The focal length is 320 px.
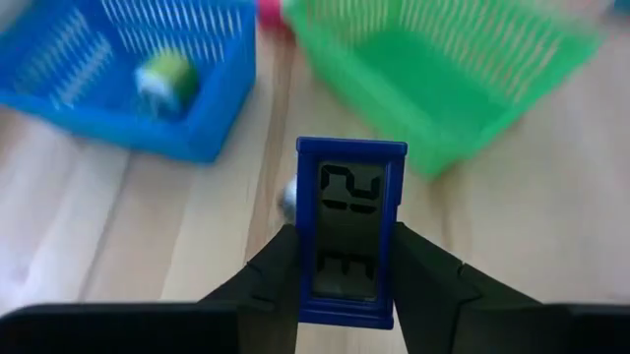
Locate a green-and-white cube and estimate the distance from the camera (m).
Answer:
(165,80), 0.211 m

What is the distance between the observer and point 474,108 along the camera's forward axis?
218mm

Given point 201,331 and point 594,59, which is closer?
point 201,331

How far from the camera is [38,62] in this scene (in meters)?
0.218

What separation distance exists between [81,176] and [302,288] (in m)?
0.201

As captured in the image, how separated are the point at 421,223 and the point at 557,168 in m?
0.094

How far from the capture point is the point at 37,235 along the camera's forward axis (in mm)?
199

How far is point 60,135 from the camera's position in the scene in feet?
0.770

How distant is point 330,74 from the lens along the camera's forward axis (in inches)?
8.34

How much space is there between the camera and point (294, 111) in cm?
23.0

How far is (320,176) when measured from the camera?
0.311 feet

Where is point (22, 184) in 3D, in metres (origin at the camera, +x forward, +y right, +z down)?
(0.218, -0.204, 0.003)

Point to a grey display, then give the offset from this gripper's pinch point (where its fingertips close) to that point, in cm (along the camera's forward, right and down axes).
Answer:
(350, 241), offset (-1.4, 0.0, -0.1)

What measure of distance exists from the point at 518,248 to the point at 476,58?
0.442 feet

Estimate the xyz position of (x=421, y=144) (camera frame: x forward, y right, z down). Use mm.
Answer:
(175, 57, -20)

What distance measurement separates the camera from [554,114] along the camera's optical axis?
0.700 ft

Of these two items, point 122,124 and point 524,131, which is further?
point 524,131

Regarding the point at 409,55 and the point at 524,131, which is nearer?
the point at 524,131

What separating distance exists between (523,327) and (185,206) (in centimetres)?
19.4
